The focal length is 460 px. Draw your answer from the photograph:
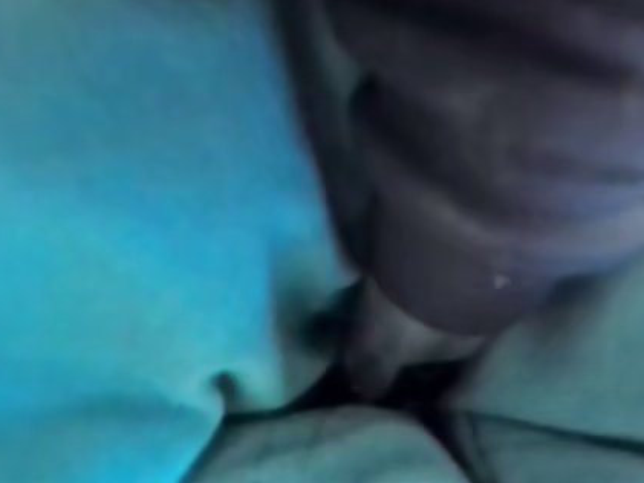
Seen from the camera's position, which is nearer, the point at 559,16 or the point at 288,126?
the point at 559,16

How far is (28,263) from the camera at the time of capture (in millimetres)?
73

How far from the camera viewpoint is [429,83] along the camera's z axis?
0.06 m

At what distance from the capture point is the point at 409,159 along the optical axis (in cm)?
6.8

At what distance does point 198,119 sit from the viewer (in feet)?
0.24

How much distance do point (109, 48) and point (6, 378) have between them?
0.177 ft

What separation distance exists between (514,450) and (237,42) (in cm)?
7.8

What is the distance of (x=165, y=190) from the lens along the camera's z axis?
0.243 ft

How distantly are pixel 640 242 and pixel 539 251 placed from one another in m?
0.02

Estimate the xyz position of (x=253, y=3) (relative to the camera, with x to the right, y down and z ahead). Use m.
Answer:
(-0.010, -0.035, 0.072)

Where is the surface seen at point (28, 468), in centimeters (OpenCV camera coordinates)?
(-4.7, 3.7, 7.3)

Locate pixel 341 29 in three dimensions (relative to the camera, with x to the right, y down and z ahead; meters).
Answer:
(0.003, -0.030, 0.069)

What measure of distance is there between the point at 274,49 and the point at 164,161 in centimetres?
2.4

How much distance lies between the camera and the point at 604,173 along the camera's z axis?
0.196 ft

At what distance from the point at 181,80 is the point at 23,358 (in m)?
0.05

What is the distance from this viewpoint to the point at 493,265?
68mm

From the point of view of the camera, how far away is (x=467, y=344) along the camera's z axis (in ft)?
0.25

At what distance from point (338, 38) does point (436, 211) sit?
0.03 metres

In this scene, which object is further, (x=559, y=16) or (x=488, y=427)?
(x=488, y=427)

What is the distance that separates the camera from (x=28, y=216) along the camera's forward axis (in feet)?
0.23
